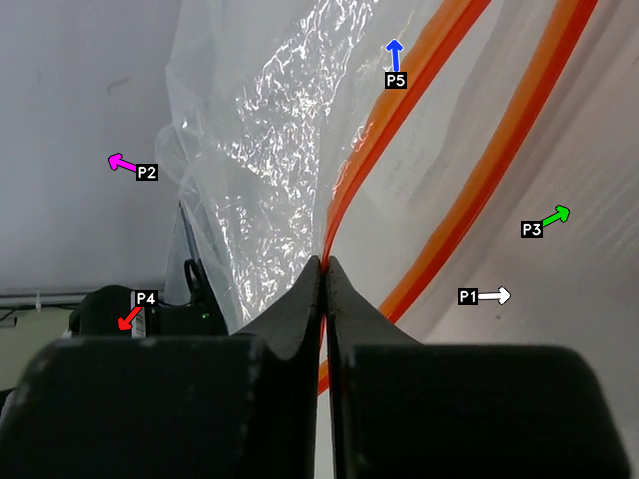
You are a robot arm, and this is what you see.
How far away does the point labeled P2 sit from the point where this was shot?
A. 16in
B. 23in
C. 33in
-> B
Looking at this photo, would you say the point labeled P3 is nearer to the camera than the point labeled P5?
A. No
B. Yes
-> B
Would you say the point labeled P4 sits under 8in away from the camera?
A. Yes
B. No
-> B
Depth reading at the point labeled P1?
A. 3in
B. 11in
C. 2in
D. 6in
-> D
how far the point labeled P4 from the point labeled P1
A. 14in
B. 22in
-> A
